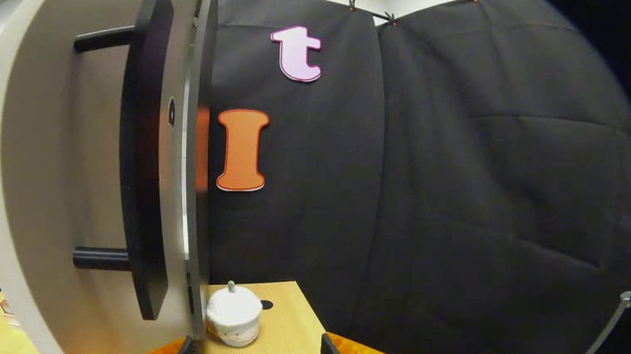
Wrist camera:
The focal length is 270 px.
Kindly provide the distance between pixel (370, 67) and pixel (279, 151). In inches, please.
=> roughly 13.3 in
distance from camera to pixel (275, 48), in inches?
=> roughly 21.0 in
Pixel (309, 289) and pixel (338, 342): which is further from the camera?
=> pixel (309, 289)
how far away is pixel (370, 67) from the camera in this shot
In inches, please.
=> roughly 24.0 in
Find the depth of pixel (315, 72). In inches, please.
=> roughly 22.3 in
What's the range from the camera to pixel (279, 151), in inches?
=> roughly 22.1 in
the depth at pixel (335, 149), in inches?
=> roughly 23.5 in
